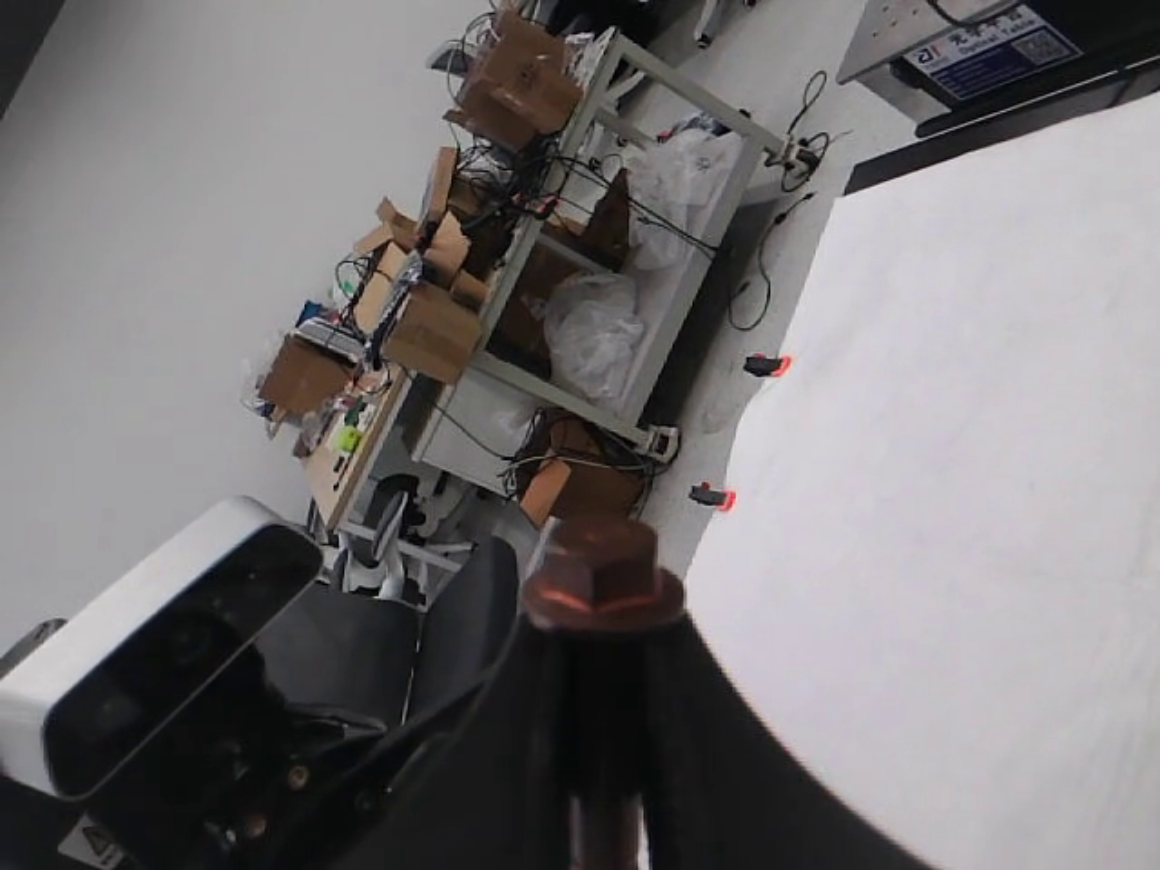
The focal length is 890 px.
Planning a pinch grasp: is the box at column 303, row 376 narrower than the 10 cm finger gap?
Nope
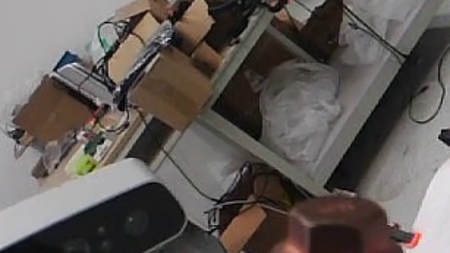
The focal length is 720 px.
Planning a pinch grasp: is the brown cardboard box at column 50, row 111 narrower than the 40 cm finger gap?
Yep
